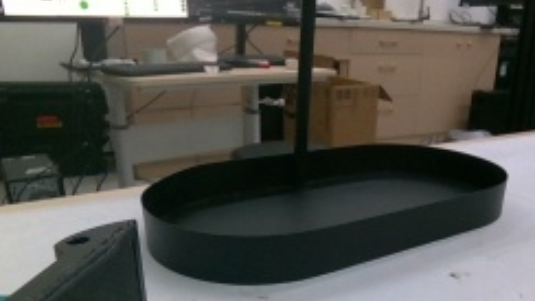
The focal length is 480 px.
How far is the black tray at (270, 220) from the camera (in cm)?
34.2
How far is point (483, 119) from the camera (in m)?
3.184
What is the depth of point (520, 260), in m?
0.315
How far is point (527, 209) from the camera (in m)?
0.407
